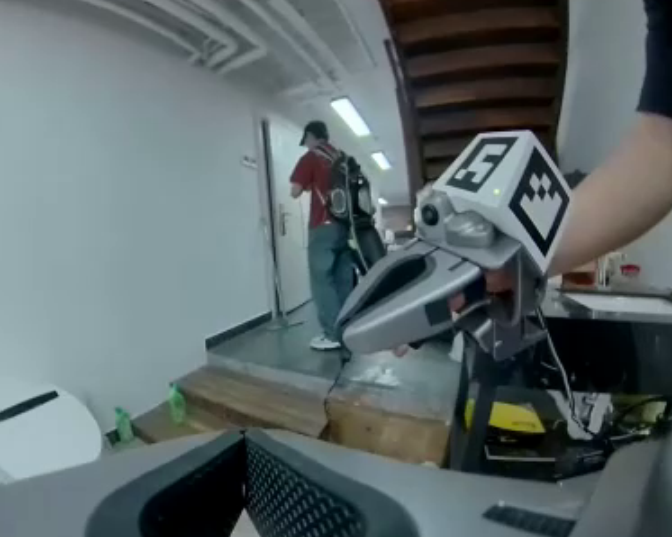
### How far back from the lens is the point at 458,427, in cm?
96.8

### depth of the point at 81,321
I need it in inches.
35.5

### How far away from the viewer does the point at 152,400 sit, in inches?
48.8

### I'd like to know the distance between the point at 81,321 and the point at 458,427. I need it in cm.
171.5

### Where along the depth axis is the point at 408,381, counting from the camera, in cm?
136.9

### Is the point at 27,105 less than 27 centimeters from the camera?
No

